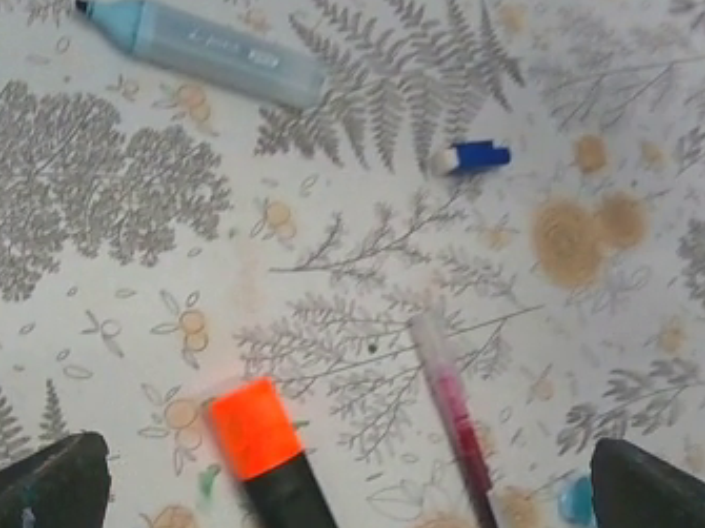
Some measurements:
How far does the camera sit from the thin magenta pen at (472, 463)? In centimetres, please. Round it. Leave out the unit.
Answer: 35
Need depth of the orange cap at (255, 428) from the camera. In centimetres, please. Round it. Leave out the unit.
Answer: 31
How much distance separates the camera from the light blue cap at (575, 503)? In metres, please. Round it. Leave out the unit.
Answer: 0.37
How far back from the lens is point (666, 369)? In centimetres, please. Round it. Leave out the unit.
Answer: 42
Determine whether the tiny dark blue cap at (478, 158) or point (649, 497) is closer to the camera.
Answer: point (649, 497)
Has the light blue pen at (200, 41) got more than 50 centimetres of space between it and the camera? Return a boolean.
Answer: False
